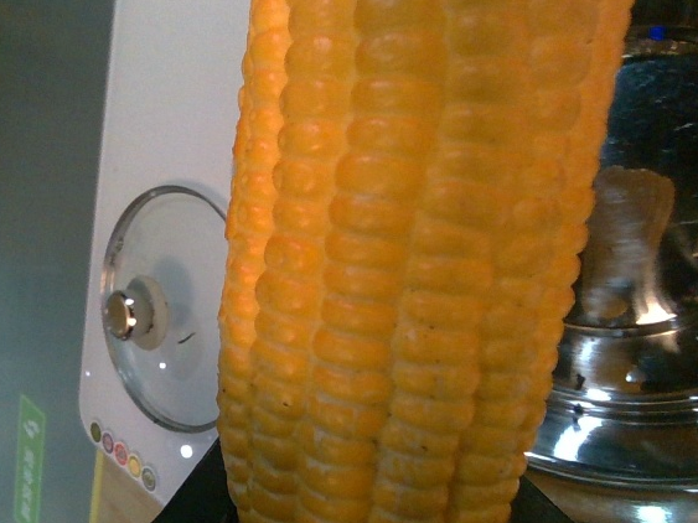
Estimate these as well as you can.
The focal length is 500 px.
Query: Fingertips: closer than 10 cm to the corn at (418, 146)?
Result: yes
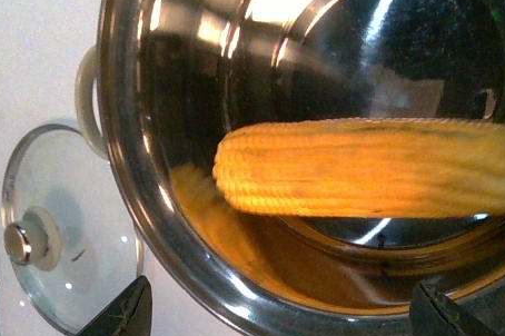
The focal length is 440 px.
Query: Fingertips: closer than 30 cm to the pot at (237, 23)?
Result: yes
